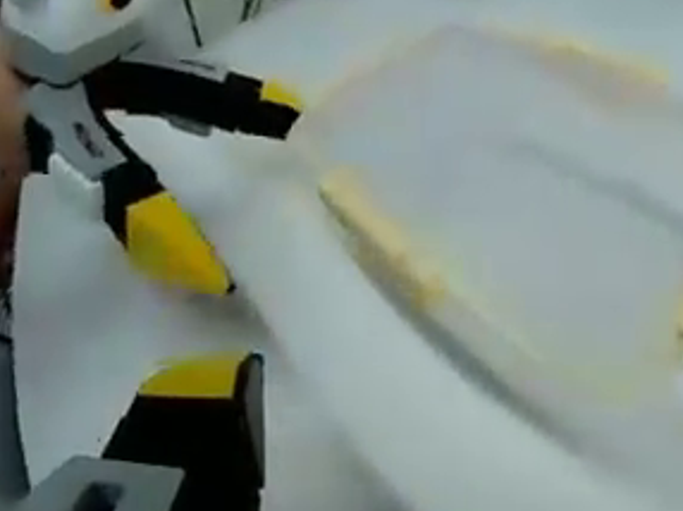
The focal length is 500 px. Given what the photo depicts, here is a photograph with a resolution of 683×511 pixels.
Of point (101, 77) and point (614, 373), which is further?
point (101, 77)

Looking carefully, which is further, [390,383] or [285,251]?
[285,251]

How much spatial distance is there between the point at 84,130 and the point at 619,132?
271 millimetres

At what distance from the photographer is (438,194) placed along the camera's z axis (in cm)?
26.0

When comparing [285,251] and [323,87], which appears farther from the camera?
[323,87]

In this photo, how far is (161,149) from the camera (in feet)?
1.372

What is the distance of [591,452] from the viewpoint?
0.497ft

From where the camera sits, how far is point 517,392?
17.8 cm

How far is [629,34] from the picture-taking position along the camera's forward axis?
0.292 metres

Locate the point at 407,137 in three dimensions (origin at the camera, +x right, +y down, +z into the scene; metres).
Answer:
(0.040, -0.072, 0.302)

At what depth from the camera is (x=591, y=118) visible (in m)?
0.253

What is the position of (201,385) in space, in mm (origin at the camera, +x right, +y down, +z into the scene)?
(-31, 28, 103)

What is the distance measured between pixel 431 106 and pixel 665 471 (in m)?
0.256

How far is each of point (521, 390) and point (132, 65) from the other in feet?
0.819

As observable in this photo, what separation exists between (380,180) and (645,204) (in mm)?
145

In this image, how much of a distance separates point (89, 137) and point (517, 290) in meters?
0.199

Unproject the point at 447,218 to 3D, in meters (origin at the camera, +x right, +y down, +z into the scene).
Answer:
(0.053, -0.018, 0.248)

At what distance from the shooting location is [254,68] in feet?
1.522

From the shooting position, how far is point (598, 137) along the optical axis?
0.241m

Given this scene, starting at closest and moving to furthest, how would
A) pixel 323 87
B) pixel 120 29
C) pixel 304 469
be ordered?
pixel 304 469 → pixel 120 29 → pixel 323 87

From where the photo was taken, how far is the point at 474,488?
163mm

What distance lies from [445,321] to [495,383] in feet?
0.122

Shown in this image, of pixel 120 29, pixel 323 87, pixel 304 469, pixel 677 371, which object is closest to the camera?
pixel 677 371
